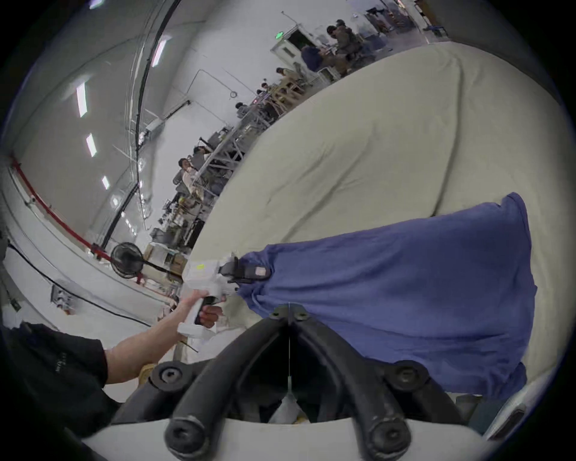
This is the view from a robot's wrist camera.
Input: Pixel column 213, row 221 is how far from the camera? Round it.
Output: 103 centimetres
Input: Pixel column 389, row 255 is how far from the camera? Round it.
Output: 21 centimetres
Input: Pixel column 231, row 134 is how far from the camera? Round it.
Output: 133 centimetres
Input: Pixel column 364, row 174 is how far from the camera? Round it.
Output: 32 centimetres
